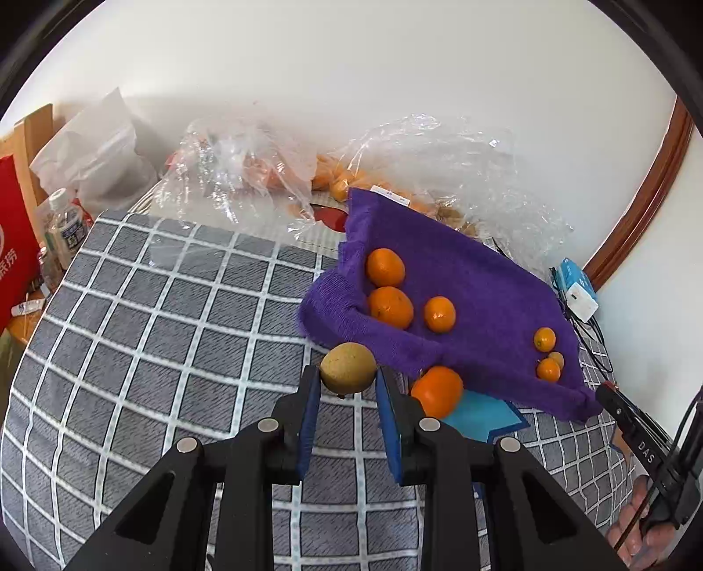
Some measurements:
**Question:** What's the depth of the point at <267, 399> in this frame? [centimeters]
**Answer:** 16.6 cm.

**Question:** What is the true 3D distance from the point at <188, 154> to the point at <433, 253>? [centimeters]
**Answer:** 32.5 cm.

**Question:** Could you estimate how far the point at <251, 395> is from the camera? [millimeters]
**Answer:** 166 mm.

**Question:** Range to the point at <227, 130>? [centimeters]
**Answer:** 25.1 cm.

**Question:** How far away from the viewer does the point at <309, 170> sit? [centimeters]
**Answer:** 29.0 cm.

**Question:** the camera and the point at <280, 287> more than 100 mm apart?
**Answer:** Yes.

